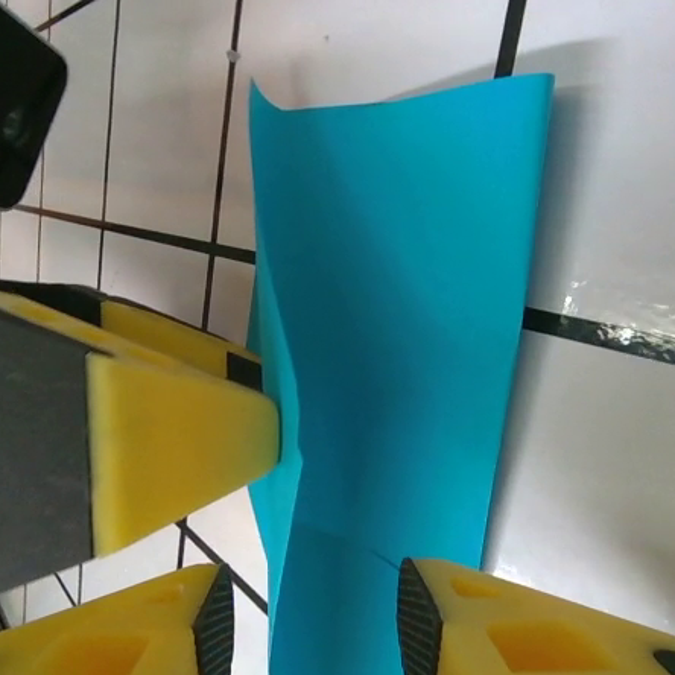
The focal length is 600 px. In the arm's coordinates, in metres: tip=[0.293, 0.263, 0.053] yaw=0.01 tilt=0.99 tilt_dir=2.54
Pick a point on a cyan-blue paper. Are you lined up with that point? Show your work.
Cyan-blue paper: pixel (397, 205)
Going straight down, the gripper lands at: (476, 547)
Gap right in the picture: about -0.014 m
Gap up in the picture: about 0.070 m
Picture right, in the arm's axes = (cos(yaw), sin(yaw)) = (cos(0.01), sin(0.01)) = (1.000, 0.010)
Picture up, in the arm's axes = (-sin(yaw), cos(yaw)) = (-0.010, 1.000)
Move = gap right * picture right + gap up * picture up = -0.014 * (1.000, 0.010) + 0.070 * (-0.010, 1.000) = (-0.015, 0.070) m
New position = tip + move = (0.293, 0.263) + (-0.015, 0.070) = (0.278, 0.333) m
Length of the move = sqrt((-0.015)^2 + 0.070^2) = 0.072 m
Lined up (within 0.02 m)? 0.072 >= 0.02, so no
